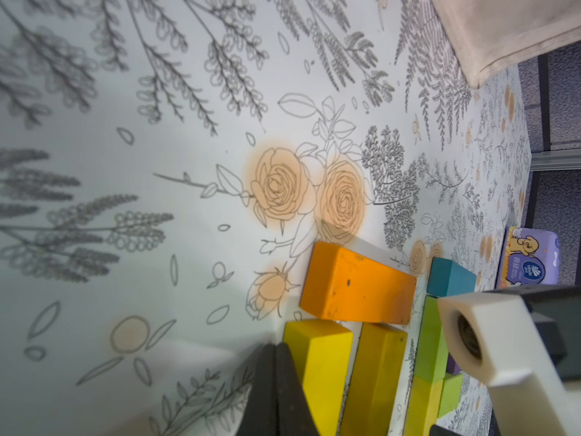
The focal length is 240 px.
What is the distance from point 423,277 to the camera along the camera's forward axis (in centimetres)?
20.7

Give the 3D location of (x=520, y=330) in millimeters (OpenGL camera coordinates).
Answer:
(90, -42, -104)

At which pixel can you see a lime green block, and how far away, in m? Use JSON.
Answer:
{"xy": [431, 344], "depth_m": 0.205}

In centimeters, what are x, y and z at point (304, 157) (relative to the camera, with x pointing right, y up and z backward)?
(0.6, 2.3, -10.2)

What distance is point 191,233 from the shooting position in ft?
0.23

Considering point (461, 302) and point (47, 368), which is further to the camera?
point (461, 302)

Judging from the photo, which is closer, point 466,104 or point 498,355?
point 498,355

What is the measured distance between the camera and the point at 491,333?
107 mm

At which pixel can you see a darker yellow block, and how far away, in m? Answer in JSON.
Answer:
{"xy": [376, 378], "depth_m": 0.137}

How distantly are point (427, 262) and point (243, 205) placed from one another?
184mm

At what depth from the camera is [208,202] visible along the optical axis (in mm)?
75

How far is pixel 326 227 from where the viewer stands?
0.12 metres

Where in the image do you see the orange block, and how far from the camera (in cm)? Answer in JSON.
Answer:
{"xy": [357, 286], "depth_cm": 11.3}

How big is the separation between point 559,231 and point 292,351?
781 millimetres

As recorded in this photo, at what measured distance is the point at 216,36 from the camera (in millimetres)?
72

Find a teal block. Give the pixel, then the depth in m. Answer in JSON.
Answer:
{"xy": [449, 277], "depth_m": 0.206}

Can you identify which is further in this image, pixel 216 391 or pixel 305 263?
pixel 305 263

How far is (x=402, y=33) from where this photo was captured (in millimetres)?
150

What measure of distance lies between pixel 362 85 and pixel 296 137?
55mm

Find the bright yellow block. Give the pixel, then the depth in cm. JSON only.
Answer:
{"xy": [320, 369], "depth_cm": 9.7}

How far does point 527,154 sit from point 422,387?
0.58 metres

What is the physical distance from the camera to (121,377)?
0.06 m
